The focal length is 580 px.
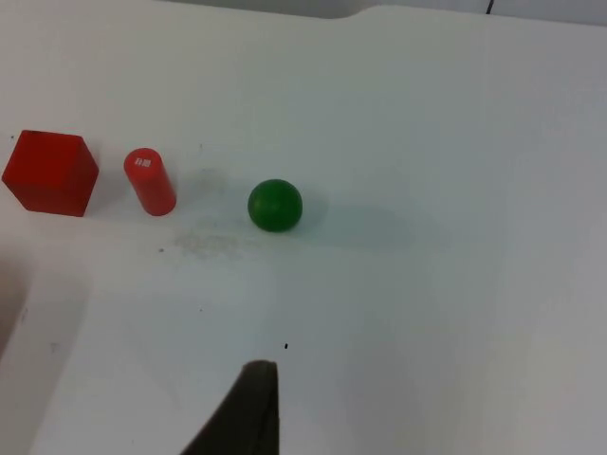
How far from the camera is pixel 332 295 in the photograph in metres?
0.460

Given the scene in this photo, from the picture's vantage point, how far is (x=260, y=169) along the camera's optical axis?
51.5 centimetres

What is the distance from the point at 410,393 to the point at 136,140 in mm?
325

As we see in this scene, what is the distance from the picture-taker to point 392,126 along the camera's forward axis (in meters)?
0.538

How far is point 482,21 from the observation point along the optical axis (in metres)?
0.602

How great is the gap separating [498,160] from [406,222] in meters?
0.108

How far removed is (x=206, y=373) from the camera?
1.410 ft

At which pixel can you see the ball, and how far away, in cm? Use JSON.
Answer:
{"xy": [276, 205], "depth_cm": 45.6}

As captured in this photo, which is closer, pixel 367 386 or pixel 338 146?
pixel 367 386

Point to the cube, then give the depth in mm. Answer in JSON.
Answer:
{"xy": [51, 174], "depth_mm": 451}

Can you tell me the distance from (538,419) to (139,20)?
52.2 cm

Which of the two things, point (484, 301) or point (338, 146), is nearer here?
point (484, 301)

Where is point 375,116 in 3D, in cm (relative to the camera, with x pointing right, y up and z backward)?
(6.8, 12.1, -54.4)

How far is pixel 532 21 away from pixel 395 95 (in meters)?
0.178

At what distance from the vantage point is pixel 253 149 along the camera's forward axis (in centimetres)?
52.5

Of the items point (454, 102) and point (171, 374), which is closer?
point (171, 374)

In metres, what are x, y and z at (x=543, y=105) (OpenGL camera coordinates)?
(0.228, 0.131, -0.550)

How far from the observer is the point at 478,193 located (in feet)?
1.655

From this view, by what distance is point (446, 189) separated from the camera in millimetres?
507
